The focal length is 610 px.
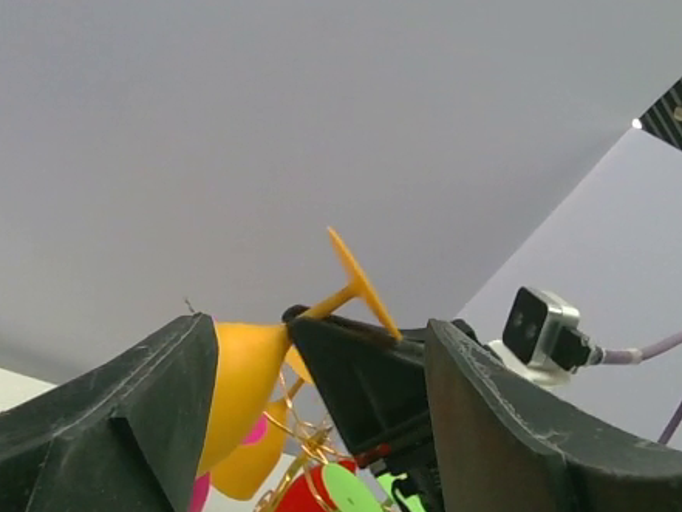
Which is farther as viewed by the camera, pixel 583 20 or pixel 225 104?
pixel 583 20

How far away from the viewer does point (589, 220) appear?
1135 millimetres

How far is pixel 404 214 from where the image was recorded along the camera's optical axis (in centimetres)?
105.4

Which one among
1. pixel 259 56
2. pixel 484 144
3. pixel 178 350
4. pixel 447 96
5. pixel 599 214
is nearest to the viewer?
pixel 178 350

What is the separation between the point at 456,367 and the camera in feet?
0.35

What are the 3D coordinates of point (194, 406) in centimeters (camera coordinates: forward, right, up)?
(13.0, -3.2, -3.2)

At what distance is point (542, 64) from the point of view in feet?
3.24

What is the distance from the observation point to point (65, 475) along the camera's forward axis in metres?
0.07

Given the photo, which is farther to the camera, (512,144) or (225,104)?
(512,144)

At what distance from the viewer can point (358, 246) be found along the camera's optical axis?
3.457ft

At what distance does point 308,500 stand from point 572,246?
0.75 m

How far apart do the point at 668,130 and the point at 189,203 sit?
13.624ft

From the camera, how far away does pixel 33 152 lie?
766 millimetres

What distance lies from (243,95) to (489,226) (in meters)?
0.55

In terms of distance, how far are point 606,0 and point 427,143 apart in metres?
0.36

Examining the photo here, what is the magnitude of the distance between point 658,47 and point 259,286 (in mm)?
814

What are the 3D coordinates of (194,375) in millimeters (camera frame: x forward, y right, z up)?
(129, -31, -25)

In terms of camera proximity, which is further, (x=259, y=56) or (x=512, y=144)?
(x=512, y=144)

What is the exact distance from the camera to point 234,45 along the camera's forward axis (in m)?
0.79

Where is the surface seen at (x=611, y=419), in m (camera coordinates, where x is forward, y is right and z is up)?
(0.980, 0.440, -0.267)

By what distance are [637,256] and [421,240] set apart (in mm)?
378

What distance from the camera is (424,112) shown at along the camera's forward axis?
953 mm

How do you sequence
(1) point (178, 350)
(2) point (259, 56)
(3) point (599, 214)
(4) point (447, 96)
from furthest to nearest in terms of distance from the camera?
(3) point (599, 214), (4) point (447, 96), (2) point (259, 56), (1) point (178, 350)
